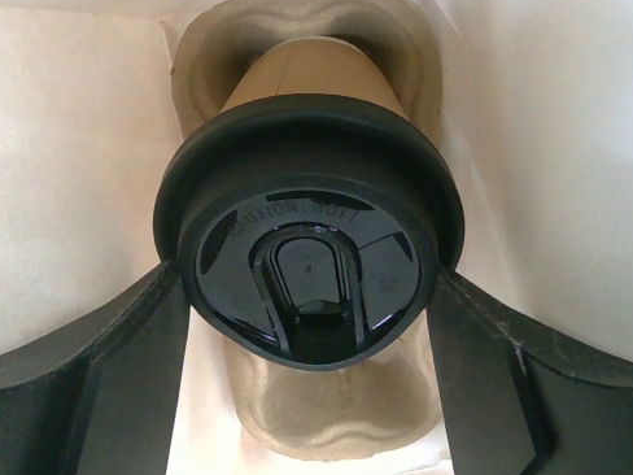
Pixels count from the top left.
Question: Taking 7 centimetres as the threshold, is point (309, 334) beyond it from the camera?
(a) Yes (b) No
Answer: (a)

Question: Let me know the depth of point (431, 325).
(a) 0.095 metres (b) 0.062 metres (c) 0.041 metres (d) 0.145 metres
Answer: (d)

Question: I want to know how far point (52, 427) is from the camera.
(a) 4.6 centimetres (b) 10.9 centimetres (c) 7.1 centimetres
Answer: (c)

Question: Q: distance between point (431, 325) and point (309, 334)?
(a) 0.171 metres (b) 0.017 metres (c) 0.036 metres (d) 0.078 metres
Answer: (c)

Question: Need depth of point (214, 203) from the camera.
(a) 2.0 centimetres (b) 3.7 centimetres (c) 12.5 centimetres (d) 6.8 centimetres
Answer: (c)

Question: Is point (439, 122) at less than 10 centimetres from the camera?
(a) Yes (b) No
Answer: (b)

